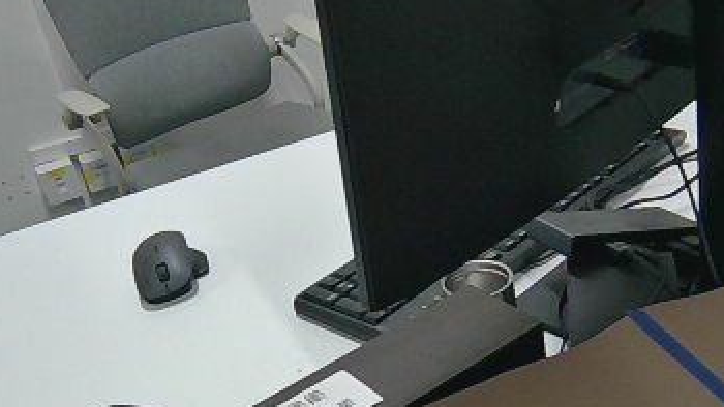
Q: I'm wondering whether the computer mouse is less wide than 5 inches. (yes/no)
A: yes
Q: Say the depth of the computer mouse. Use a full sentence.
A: The computer mouse sits 36 inches from the camera.
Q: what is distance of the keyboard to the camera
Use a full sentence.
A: From the lens, the keyboard is about 33 inches away.
